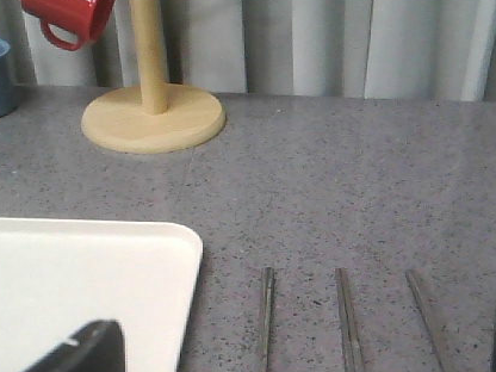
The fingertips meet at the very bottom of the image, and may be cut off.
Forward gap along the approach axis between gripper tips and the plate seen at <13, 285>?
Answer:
about 27.1 centimetres
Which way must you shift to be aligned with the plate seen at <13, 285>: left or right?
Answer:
left
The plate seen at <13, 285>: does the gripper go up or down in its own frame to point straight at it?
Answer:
down
